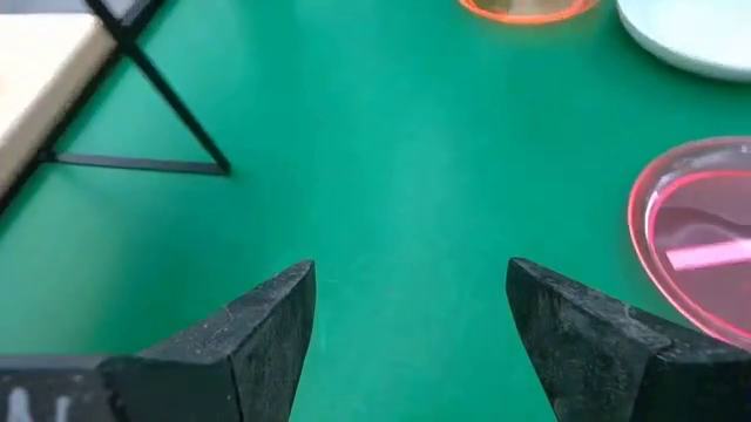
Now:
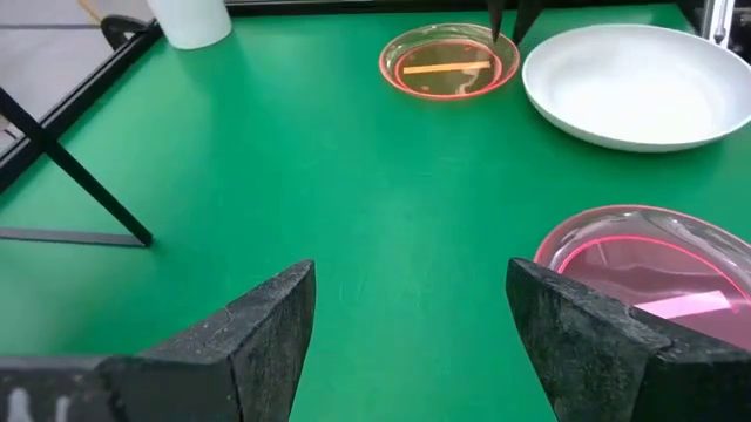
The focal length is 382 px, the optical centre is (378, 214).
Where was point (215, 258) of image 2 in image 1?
[296, 187]
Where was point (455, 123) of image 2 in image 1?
[537, 49]
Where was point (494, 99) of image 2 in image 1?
[580, 22]
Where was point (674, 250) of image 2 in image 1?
out of view
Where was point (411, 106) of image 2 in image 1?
[486, 30]
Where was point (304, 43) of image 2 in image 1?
out of view
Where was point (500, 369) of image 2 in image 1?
hidden
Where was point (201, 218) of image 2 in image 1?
[276, 147]
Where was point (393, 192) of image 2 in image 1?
[474, 123]
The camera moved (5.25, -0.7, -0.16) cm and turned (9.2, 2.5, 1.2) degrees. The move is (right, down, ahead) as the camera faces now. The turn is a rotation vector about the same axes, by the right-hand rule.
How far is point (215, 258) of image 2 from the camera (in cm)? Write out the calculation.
In image 1: (296, 187)
Lens distortion: small
Corrected for the turn = (296, 187) rotated by (-9.2, -2.5, -1.2) degrees = (278, 250)
Parallax in x = 278 − 215 = 63 px
Pixels from centre = 278 − 378 = -100 px
Depth = (focal length × move right − pixels from centre × move ahead) / parallax = (382 × 5.25 − (-100) × (-0.16)) / 63 = (2005.5 − 16) / 63 = 1989.5 / 63 = 31.6 cm
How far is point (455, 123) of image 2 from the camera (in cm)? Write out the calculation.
In image 1: (537, 49)
Lens distortion: small
Corrected for the turn = (537, 49) rotated by (-9.2, -2.5, -1.2) degrees = (507, 117)
Parallax in x = 507 − 455 = 52 px
Pixels from centre = 507 − 378 = 129 px
Depth = (focal length × move right − pixels from centre × move ahead) / parallax = (382 × 5.25 − 129 × (-0.16)) / 52 = (2005.5 − (-20.64)) / 52 = 2026.14 / 52 = 39.0 cm
